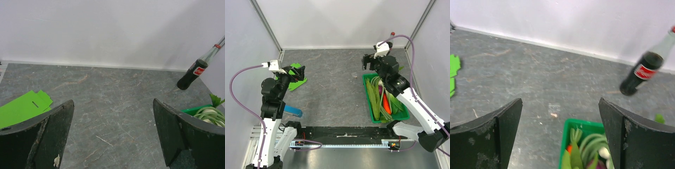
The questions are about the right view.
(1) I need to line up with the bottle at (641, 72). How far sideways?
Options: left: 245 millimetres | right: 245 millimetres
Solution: right: 245 millimetres
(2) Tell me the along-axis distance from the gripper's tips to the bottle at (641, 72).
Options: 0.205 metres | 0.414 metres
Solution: 0.205 metres
